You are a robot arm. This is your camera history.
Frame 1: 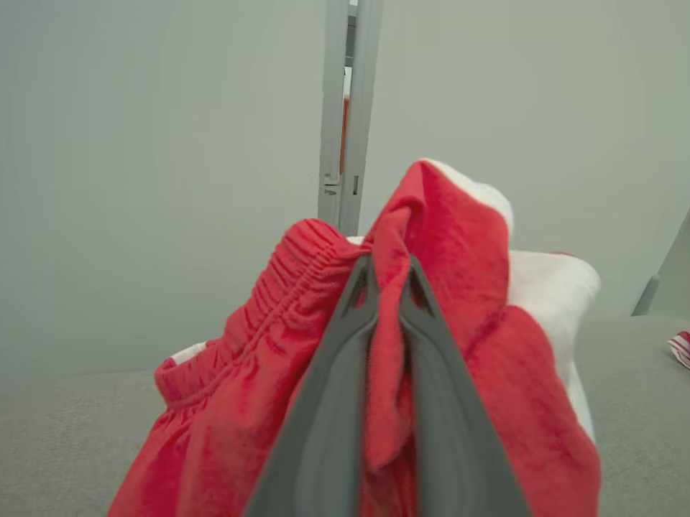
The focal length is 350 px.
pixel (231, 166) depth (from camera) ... 560 millimeters
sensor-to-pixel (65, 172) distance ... 513 millimeters
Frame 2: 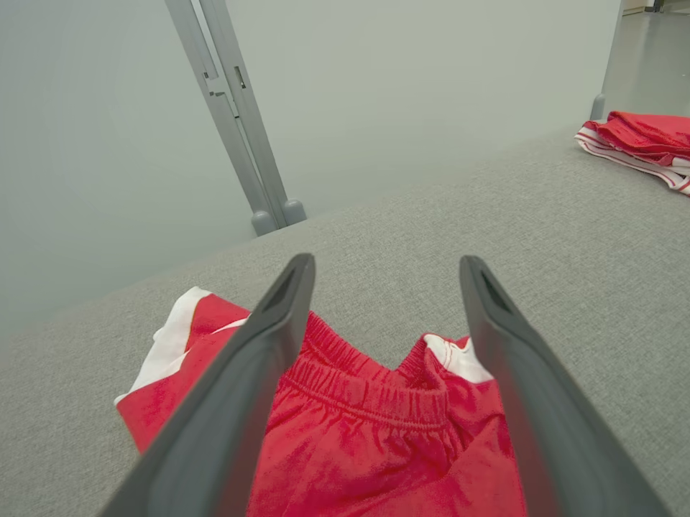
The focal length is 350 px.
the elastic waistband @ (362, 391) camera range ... 170 millimeters
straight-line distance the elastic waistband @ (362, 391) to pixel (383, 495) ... 44 millimeters
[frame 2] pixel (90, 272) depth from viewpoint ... 669 millimeters
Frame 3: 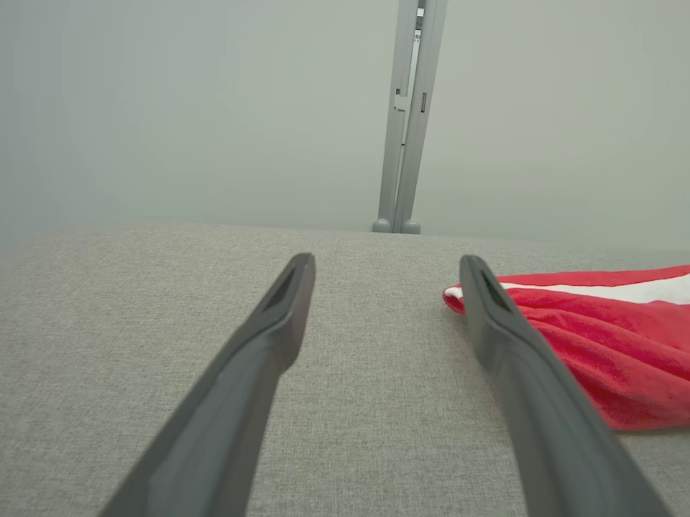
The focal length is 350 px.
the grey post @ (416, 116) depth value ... 645 millimeters
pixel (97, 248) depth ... 375 millimeters
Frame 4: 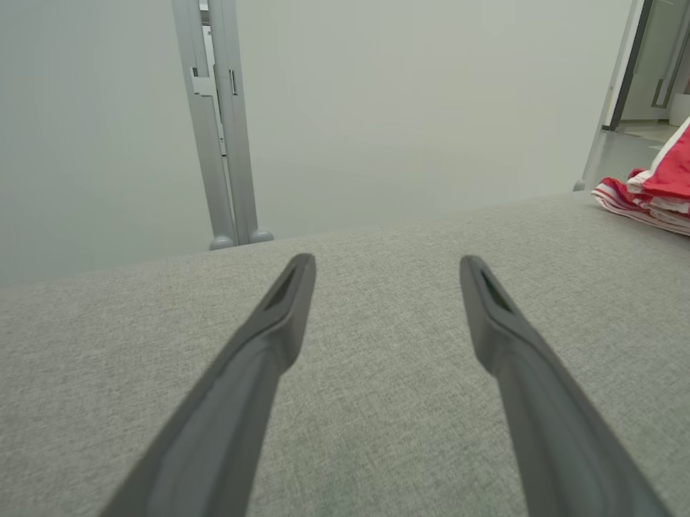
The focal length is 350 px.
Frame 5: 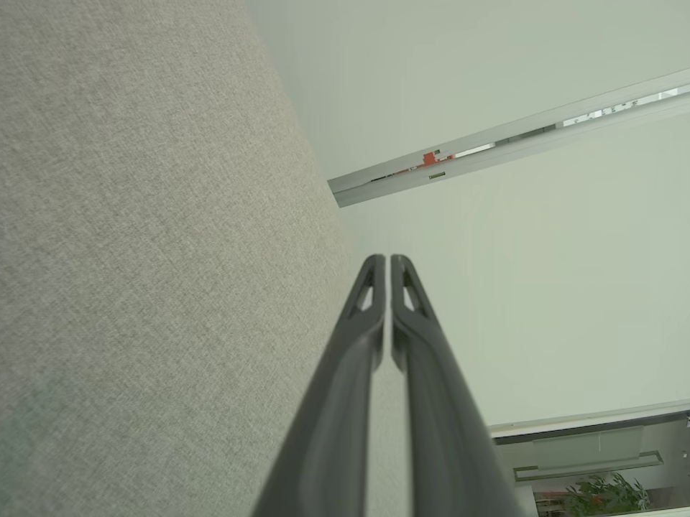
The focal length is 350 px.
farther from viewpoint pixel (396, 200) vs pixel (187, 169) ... pixel (396, 200)
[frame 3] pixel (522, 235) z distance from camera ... 780 millimeters
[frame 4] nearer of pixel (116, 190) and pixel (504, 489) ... pixel (504, 489)
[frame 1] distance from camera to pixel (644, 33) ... 594 millimeters
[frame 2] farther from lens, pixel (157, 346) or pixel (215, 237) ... pixel (215, 237)
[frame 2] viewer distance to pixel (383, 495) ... 152 millimeters
